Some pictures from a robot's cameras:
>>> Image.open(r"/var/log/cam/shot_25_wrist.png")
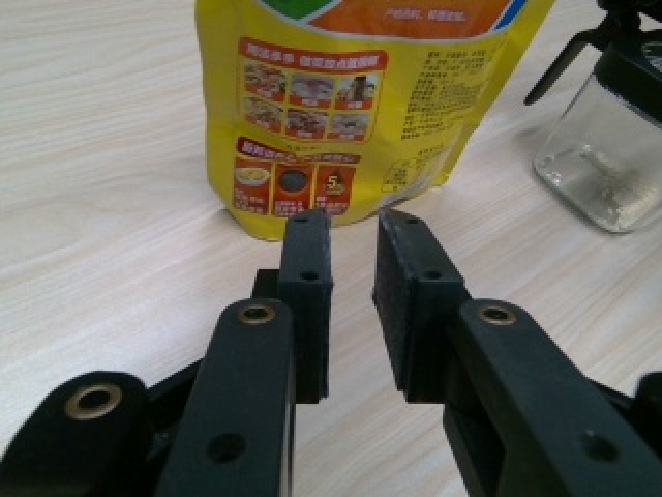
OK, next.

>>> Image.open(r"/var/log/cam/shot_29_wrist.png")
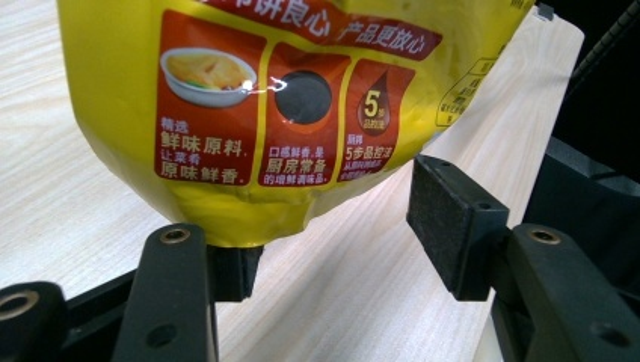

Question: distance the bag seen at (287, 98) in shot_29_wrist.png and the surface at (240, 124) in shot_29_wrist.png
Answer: 1.1 cm.

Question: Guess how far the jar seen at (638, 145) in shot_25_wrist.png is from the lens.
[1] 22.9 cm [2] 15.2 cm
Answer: 1

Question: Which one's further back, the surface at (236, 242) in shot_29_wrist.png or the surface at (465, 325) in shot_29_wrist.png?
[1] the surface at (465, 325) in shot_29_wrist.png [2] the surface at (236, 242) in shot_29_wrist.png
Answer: 1

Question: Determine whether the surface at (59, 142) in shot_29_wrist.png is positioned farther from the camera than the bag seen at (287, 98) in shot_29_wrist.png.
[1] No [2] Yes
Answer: 2

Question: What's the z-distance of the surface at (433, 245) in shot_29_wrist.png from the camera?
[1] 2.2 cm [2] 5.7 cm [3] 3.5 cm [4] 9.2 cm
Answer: 4

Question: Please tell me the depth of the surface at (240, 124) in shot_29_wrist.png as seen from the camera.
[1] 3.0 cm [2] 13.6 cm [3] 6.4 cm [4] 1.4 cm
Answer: 3

